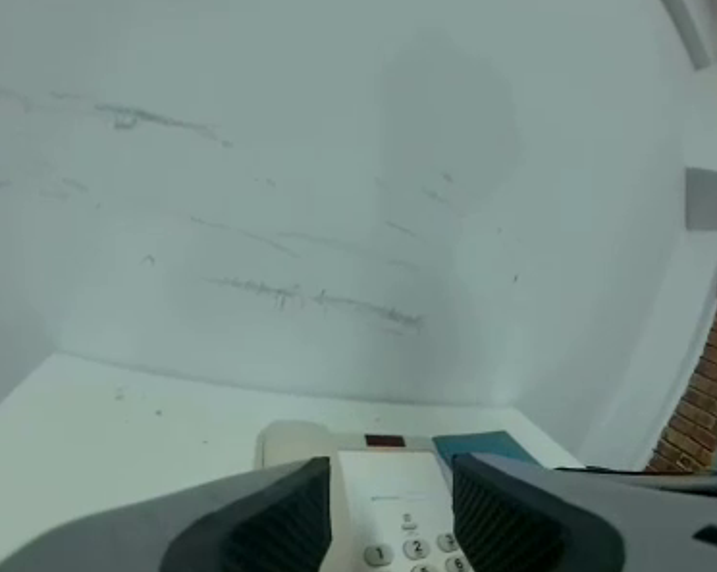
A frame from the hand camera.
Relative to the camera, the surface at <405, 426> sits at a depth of 385 millimetres.
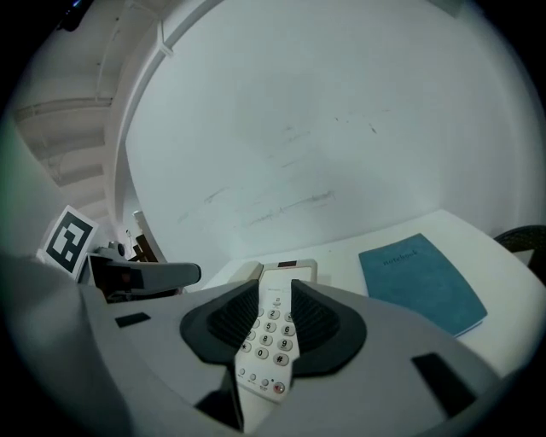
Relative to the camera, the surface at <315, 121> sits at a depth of 280 millimetres.
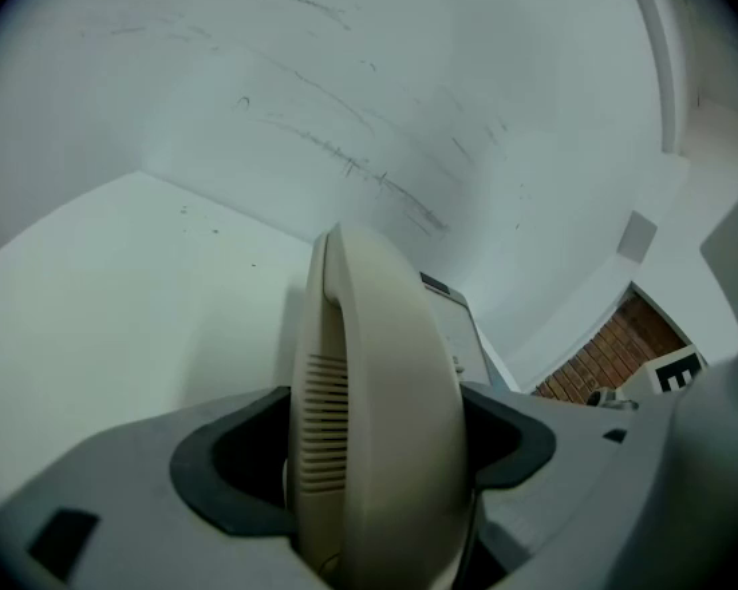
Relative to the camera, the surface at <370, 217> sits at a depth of 300 millimetres.
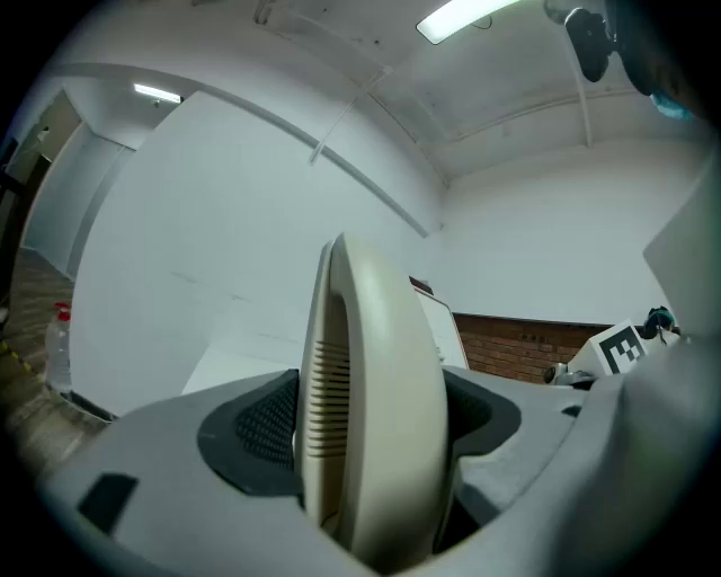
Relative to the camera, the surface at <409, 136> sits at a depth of 1483 millimetres.
